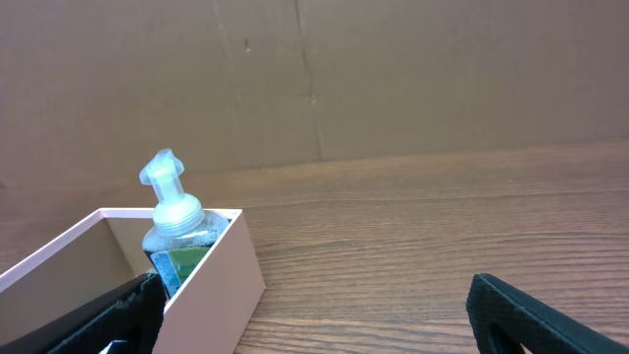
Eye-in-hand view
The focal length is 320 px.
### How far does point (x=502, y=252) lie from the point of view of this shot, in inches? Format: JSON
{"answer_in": 13.9}

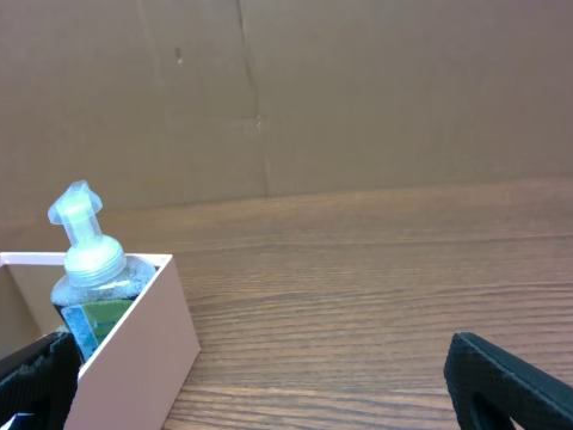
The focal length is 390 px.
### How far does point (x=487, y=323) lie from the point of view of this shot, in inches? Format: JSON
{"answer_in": 13.8}

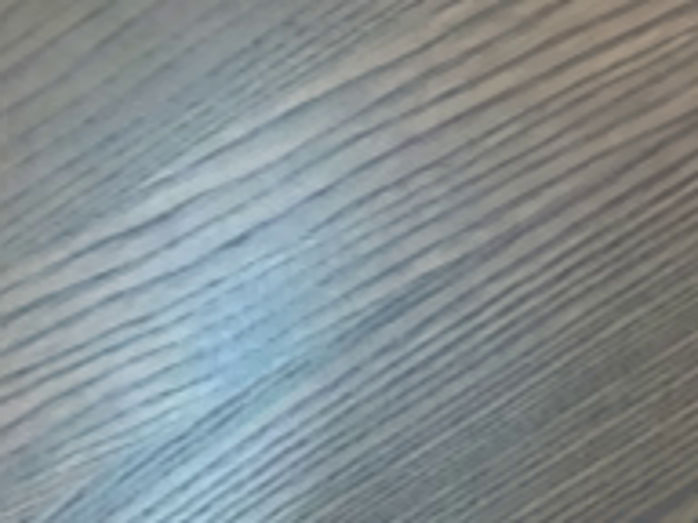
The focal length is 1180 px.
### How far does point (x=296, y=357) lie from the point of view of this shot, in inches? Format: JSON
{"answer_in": 14.5}

